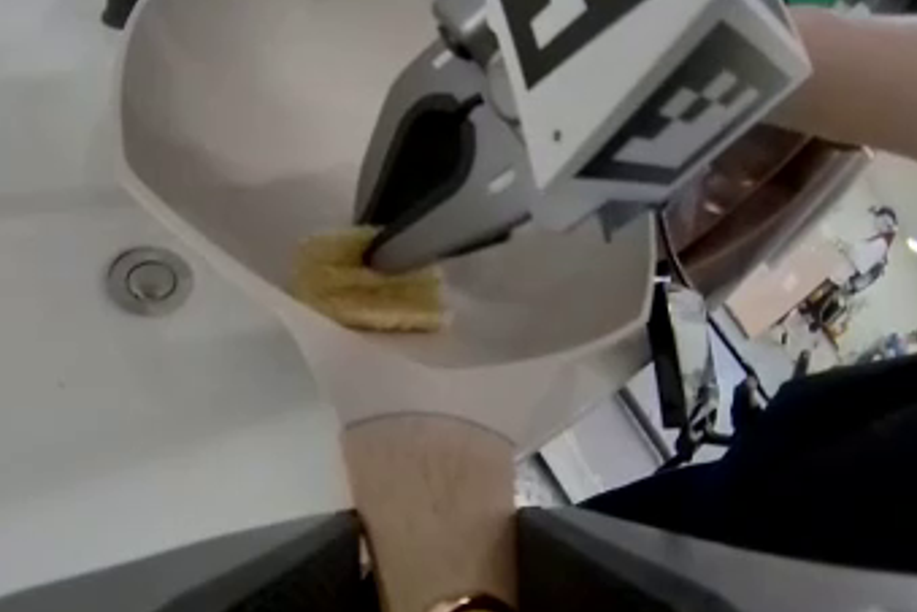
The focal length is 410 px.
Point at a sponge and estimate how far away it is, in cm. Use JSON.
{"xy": [361, 291], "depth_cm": 20.2}
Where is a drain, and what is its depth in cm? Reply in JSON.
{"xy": [142, 272], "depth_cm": 27.1}
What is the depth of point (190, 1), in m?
0.167
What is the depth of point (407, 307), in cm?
21.4
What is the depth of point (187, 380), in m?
0.250
